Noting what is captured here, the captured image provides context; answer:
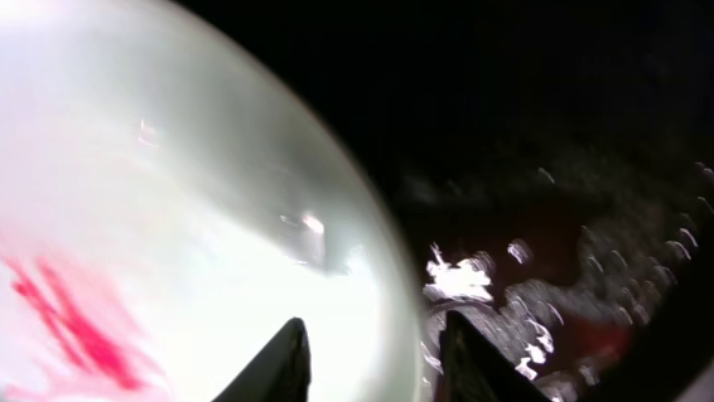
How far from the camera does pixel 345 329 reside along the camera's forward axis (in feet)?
0.433

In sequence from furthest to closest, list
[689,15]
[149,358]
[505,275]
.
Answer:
[149,358], [505,275], [689,15]

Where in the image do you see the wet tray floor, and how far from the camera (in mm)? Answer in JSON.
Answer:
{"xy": [534, 124], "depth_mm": 100}

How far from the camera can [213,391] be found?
15.0cm

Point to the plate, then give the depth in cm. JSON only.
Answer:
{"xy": [154, 201], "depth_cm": 12.5}

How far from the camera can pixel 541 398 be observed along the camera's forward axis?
0.191ft

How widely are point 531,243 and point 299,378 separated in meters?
0.070

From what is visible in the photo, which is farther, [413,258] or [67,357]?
[67,357]

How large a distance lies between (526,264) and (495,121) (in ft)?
0.137

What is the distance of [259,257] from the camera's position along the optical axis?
127 millimetres

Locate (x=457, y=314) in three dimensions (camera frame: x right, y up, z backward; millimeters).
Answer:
(22, -25, -90)

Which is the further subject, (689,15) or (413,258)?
(413,258)

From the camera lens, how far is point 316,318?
132mm

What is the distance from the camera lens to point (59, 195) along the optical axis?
5.05 inches

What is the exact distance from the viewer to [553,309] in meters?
0.118

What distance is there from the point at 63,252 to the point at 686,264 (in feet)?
0.616

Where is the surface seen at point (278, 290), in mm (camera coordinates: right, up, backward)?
(-25, -28, -130)

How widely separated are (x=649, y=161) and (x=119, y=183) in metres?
0.146

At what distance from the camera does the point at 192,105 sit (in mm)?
112
